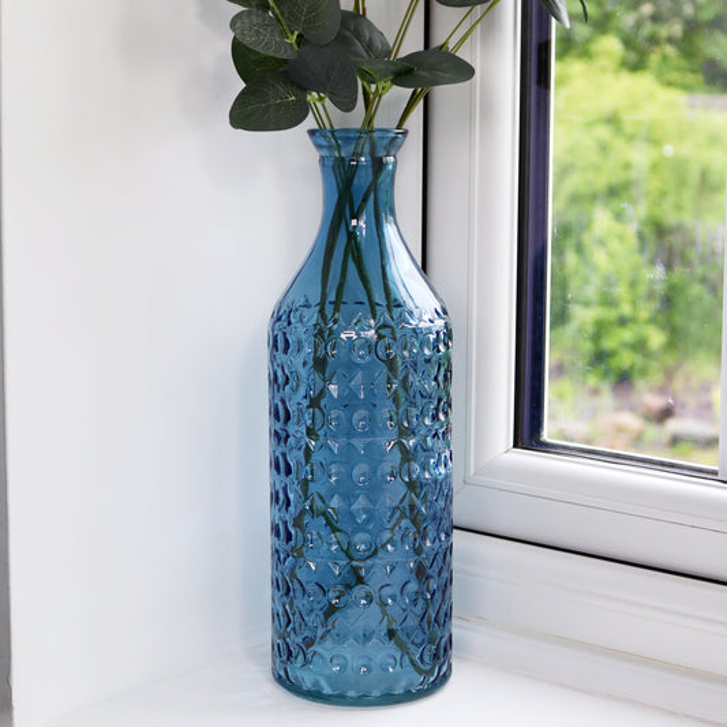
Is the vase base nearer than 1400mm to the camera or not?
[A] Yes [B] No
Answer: A
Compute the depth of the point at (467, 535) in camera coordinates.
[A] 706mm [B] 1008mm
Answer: B
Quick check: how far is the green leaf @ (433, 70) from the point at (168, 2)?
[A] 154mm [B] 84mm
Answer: A
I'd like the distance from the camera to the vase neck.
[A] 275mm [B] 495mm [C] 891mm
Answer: C
